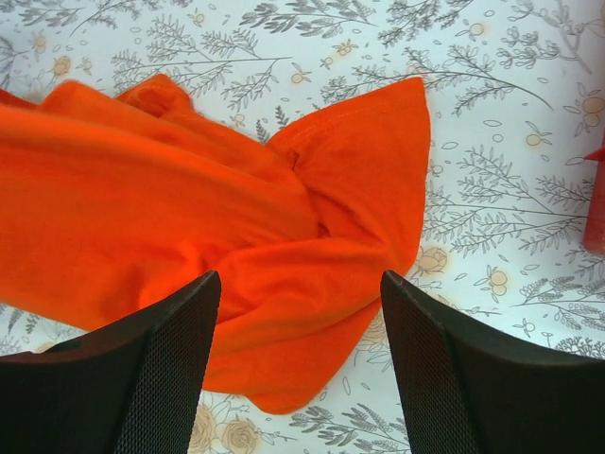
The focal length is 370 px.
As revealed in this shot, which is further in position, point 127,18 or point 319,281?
point 127,18

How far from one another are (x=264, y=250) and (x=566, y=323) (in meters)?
0.204

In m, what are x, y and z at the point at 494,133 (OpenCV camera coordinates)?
(0.133, -0.068, 0.256)

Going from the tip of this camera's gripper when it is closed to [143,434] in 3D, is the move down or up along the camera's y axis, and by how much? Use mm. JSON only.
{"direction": "down", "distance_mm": 25}

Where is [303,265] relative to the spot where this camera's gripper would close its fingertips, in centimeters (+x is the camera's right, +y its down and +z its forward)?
(0.2, 0.4, 10.5)

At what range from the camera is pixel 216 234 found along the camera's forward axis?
0.888 ft

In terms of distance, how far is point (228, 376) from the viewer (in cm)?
26.2

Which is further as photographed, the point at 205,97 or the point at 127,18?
the point at 127,18

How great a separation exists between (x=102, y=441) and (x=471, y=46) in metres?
0.304

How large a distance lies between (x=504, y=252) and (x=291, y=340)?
0.158m

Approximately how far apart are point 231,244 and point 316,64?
0.506 feet

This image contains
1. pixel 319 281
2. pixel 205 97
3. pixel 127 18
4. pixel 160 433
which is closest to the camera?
pixel 160 433

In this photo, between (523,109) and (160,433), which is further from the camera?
(523,109)

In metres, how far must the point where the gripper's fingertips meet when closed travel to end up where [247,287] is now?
0.116

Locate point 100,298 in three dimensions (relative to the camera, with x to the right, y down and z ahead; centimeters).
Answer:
(-15.1, 5.0, 27.5)

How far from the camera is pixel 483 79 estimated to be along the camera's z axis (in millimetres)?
260

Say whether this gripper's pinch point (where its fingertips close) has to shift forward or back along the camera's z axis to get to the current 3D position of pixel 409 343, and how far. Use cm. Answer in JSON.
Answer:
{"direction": "back", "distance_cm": 4.0}

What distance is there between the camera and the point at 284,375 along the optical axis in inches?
10.32

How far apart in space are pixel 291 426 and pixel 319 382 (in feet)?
0.148

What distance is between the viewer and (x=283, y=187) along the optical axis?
0.857ft

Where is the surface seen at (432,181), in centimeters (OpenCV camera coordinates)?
(9.2, -3.6, 26.4)

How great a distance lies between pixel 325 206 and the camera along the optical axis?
0.266 metres

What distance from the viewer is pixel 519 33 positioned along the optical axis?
25.6 centimetres

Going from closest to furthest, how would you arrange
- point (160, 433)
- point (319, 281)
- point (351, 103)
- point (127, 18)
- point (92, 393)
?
point (92, 393)
point (160, 433)
point (319, 281)
point (351, 103)
point (127, 18)

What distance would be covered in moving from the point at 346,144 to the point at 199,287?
0.176 m

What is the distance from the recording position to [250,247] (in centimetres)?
26.8

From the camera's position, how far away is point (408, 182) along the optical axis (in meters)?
0.259
